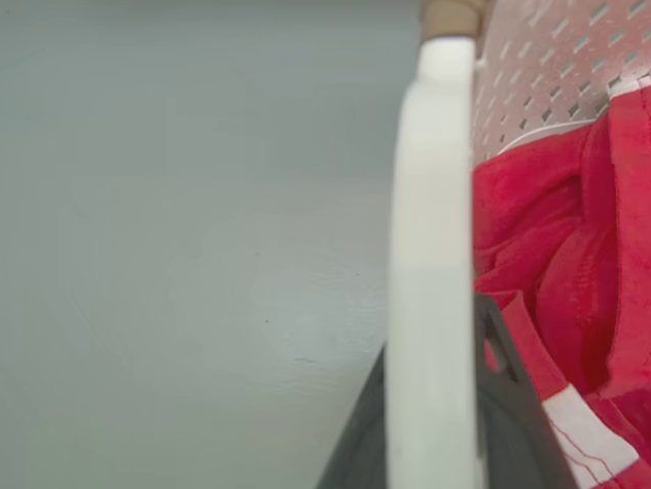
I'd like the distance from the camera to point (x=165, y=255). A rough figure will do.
26 centimeters
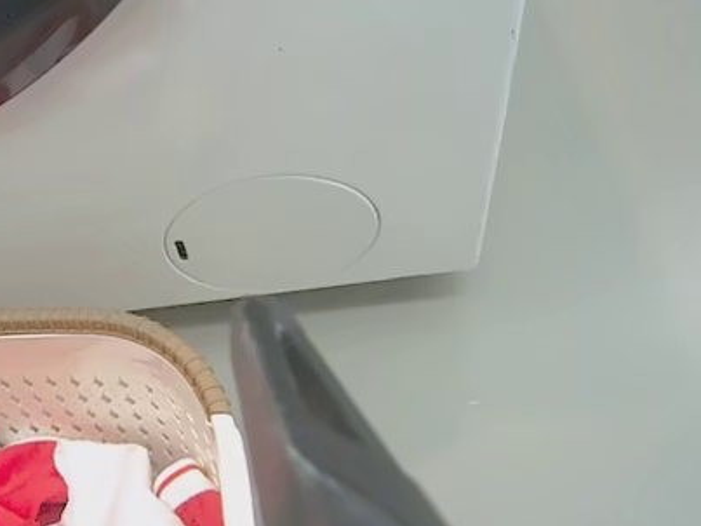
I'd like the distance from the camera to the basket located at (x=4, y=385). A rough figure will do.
41 centimeters
